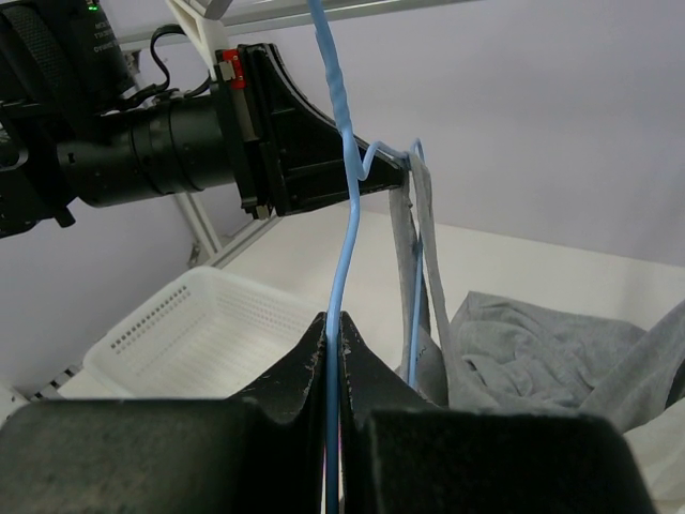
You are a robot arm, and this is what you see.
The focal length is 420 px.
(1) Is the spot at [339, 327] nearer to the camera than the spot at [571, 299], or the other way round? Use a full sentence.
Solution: Between the spot at [571, 299] and the spot at [339, 327], the one closer to the camera is the spot at [339, 327].
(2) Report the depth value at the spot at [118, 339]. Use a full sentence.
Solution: Seen from the camera, the spot at [118, 339] lies at a depth of 70.0 cm.
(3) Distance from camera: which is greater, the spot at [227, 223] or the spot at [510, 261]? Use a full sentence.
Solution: Of the spot at [227, 223] and the spot at [510, 261], the more distant from the viewpoint is the spot at [227, 223].
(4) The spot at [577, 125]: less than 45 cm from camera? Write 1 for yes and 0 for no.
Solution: 0
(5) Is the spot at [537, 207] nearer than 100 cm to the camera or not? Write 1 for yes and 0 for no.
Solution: 1
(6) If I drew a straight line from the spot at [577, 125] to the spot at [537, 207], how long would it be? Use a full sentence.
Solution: The distance separating the spot at [577, 125] and the spot at [537, 207] is roughly 16.6 cm.
